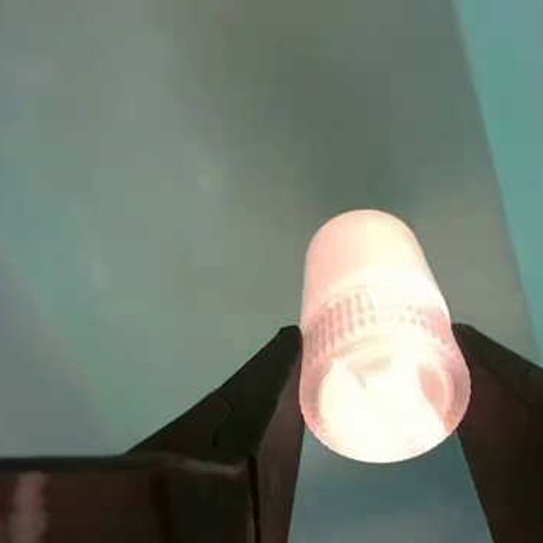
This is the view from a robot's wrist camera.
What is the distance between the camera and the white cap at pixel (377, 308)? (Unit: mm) 95
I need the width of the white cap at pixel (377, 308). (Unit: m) 0.030
